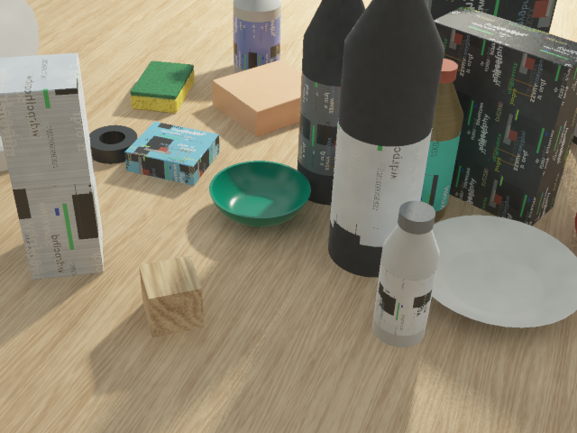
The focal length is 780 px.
### Which would the camera see as farther away: the sponge at (162, 87) or pixel (218, 205)? Tell me briefly.
the sponge at (162, 87)

### Which would the camera see as farther away: pixel (421, 245) or pixel (499, 264)? Tell me briefly.
pixel (499, 264)

### Which would the camera see as farther away: pixel (408, 159) or the box at (172, 152)? Tell me briefly.
the box at (172, 152)

### Which would the camera see as farther away: pixel (355, 274) or pixel (246, 73)? Tell me briefly.
pixel (246, 73)

